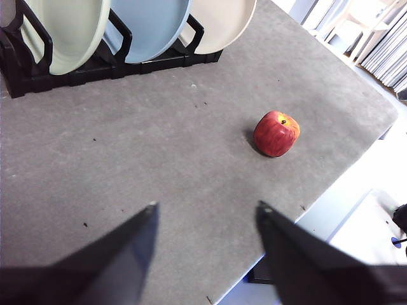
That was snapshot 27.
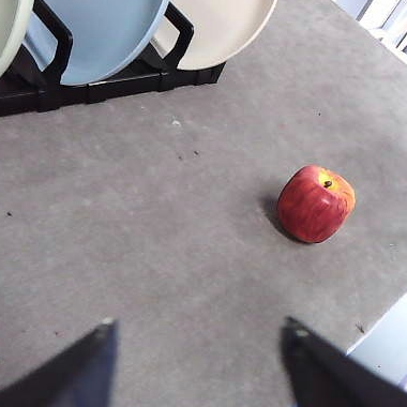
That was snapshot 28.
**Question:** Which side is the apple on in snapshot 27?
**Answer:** Right.

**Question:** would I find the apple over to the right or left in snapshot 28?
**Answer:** Right.

